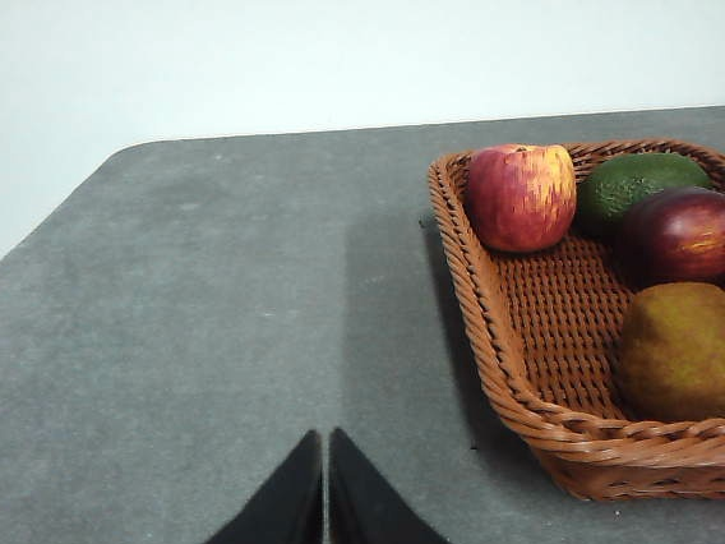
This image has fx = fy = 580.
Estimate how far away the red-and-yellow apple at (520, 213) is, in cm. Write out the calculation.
Real span ≈ 6.8 cm
Edge pixels: (520, 144), (520, 252)
Span in the image = 252 - 144 = 108 px
Depth = focal length * real span / span in the image = 580 * 6.8 / 108 = 36.5 cm
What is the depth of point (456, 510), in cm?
24.3
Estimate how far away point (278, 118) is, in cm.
69.9
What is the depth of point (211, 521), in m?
0.247
